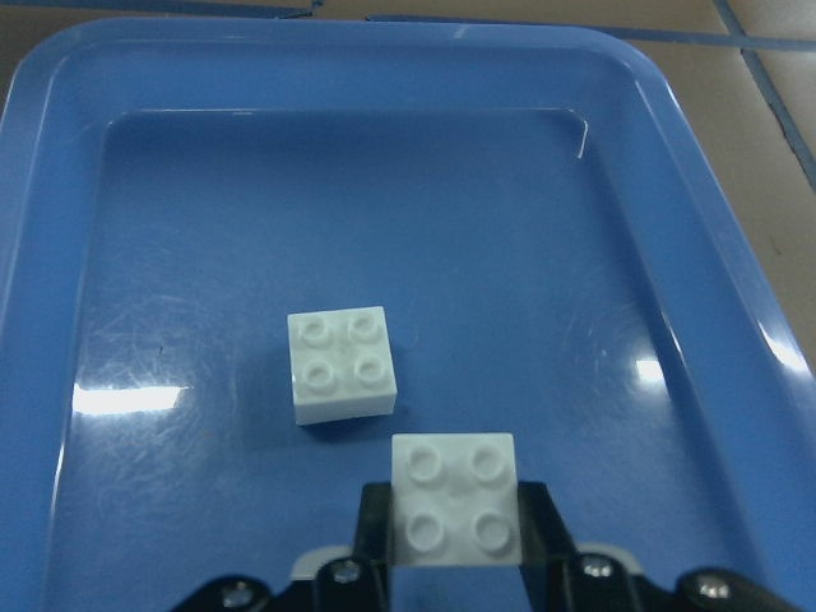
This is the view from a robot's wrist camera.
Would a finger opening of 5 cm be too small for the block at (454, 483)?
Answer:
Nope.
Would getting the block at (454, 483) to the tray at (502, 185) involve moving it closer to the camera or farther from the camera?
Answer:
farther
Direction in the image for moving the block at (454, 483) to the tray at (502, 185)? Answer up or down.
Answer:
up
